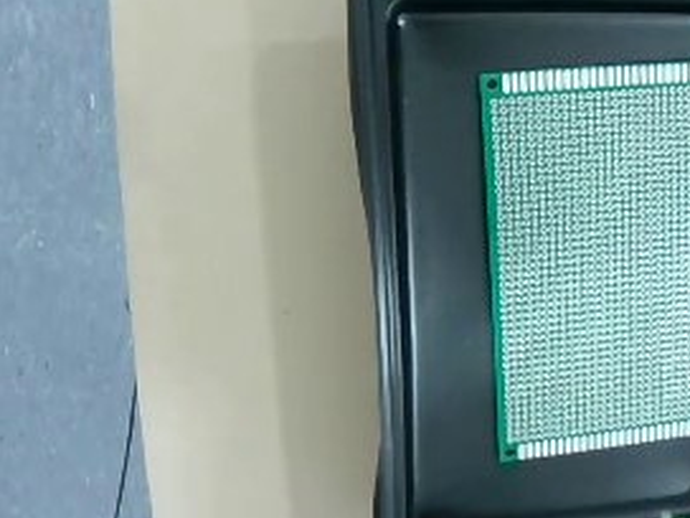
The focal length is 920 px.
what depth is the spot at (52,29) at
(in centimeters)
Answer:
106.5
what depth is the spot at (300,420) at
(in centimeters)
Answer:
27.4
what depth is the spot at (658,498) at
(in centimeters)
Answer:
28.6
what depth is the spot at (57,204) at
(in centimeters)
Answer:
112.6
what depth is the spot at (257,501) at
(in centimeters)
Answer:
28.1
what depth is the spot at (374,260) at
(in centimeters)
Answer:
22.8
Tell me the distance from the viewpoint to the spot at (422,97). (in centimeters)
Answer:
24.8
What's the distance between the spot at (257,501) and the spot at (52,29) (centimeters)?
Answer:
92.5
